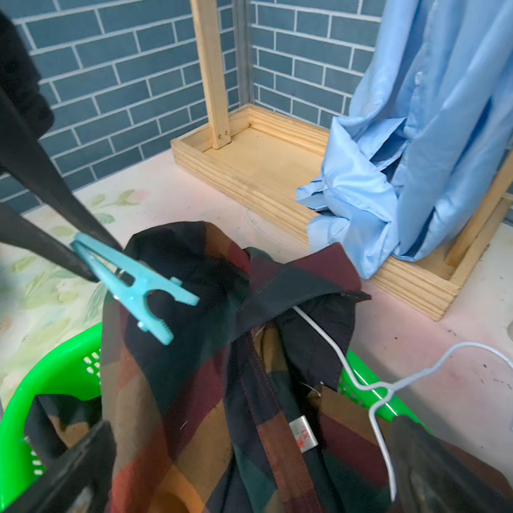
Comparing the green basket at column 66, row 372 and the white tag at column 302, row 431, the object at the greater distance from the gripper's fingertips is the green basket.
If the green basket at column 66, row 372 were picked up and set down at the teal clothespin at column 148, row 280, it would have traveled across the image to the right.
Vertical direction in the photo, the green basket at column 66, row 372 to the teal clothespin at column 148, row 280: up.
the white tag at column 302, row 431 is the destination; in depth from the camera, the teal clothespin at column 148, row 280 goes farther
